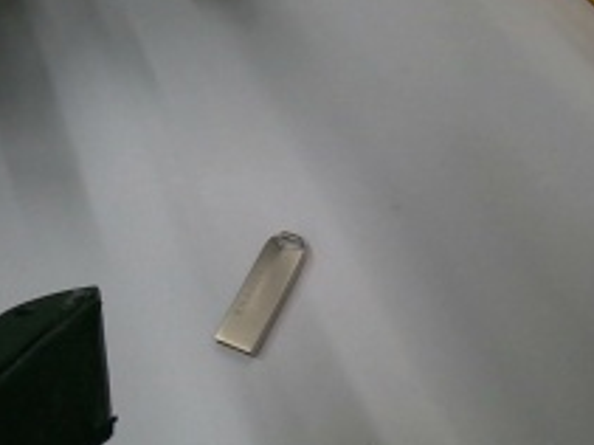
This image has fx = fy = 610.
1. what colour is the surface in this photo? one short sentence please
the surface is white, looking greyish in the shadows.
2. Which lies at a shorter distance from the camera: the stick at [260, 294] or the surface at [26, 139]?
The stick at [260, 294], it seems.
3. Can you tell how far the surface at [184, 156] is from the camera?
Its depth is about 21.5 cm.
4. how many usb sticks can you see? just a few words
just one
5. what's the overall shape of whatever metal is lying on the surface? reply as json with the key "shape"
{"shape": "long flat rectangle"}
